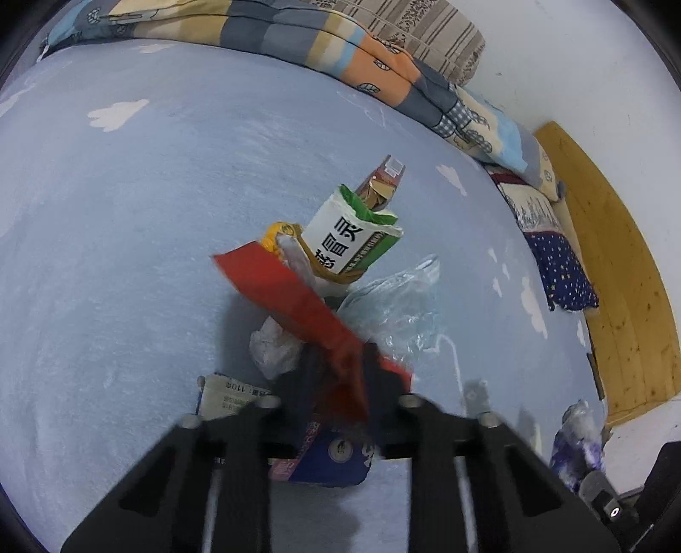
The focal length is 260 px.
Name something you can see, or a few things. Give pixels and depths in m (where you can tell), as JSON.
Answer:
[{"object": "blue bed sheet", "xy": [127, 254], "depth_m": 0.128}, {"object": "cigarette pack", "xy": [382, 178], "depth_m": 0.200}, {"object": "clear plastic bag", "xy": [395, 306]}, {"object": "wooden headboard", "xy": [616, 254]}, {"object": "blue packet", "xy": [332, 464], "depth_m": 0.108}, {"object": "long red wrapper", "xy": [280, 288], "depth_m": 0.107}]

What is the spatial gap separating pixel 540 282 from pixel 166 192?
72.3 centimetres

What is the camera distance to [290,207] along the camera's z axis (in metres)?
0.214

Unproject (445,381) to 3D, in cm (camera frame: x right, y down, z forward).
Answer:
(9.5, 8.7, 20.8)

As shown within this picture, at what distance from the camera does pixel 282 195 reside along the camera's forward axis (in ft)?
0.711

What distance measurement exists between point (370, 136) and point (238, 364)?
0.384 meters

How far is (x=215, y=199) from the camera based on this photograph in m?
0.180

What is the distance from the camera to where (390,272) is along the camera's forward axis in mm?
236

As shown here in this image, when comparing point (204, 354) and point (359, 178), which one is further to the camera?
point (359, 178)

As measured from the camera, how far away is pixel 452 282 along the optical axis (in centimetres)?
28.2

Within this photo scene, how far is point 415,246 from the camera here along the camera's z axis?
0.904 ft

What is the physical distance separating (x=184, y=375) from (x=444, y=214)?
37.6cm

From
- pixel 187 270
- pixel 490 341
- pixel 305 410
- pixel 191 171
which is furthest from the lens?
pixel 490 341

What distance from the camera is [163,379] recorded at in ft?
0.368

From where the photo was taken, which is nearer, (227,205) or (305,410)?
(305,410)

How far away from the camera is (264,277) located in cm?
10.7

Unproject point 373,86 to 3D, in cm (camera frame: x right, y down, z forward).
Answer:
(7.9, -45.6, 47.6)

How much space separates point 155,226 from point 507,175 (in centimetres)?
92.1
